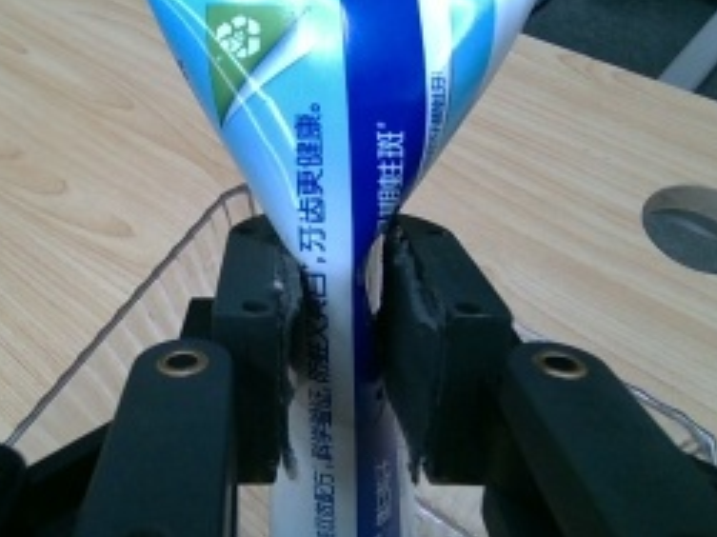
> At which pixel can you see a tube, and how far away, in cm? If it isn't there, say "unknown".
[338, 129], 8 cm
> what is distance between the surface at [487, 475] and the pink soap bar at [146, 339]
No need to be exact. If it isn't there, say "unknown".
unknown
